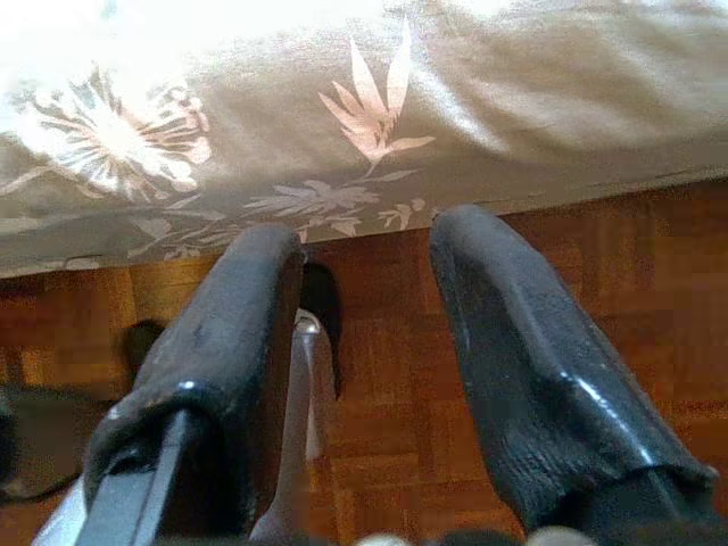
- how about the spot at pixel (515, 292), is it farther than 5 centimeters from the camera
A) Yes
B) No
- A
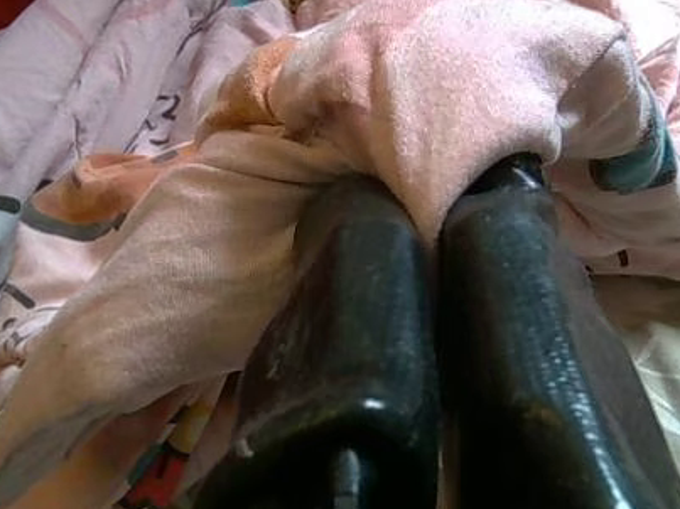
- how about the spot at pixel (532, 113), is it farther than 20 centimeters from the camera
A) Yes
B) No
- B
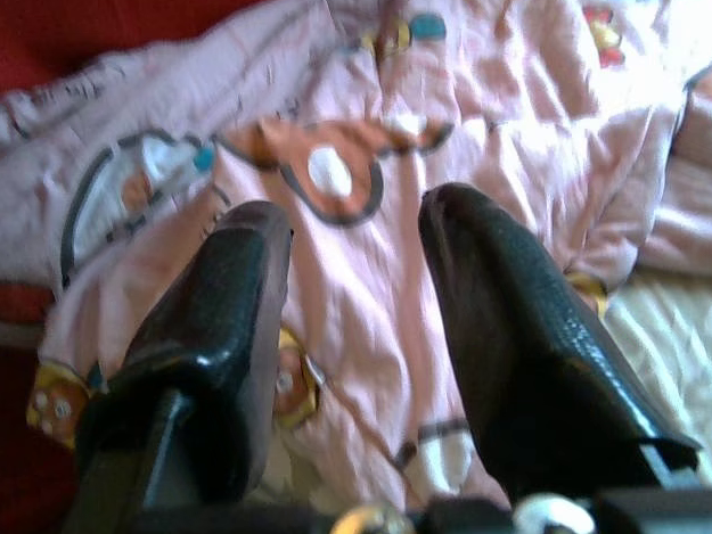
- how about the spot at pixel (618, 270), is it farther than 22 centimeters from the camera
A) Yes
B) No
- A
